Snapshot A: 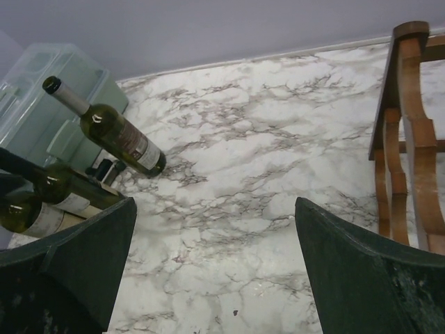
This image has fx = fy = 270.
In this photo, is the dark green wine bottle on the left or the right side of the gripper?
left
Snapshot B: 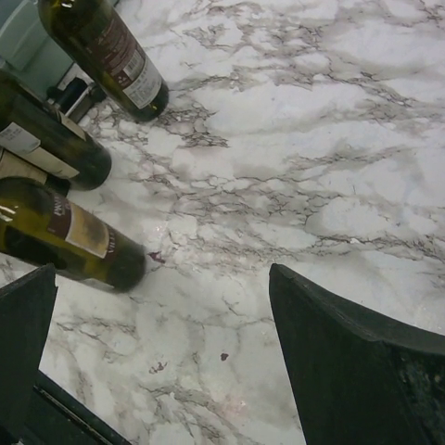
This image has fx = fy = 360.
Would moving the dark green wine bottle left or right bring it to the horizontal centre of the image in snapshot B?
right
